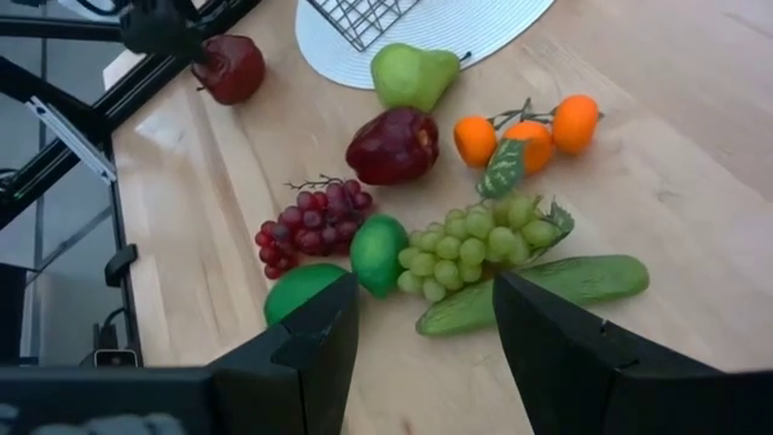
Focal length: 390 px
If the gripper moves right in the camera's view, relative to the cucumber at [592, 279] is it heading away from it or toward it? toward it
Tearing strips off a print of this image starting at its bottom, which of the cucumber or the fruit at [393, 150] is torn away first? the cucumber
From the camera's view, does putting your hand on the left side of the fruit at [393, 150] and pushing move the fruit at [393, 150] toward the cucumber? yes
